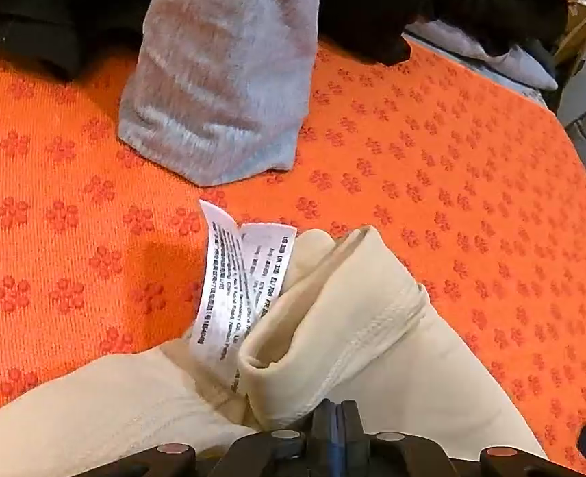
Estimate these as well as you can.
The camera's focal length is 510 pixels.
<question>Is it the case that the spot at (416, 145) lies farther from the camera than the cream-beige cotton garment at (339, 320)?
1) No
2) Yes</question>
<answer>2) Yes</answer>
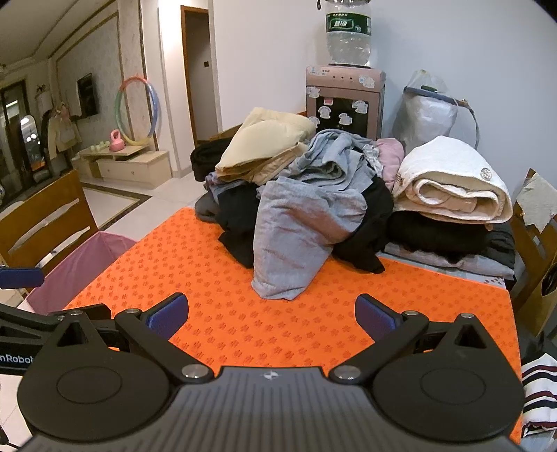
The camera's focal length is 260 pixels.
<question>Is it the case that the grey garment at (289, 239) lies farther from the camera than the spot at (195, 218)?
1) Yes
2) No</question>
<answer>2) No</answer>
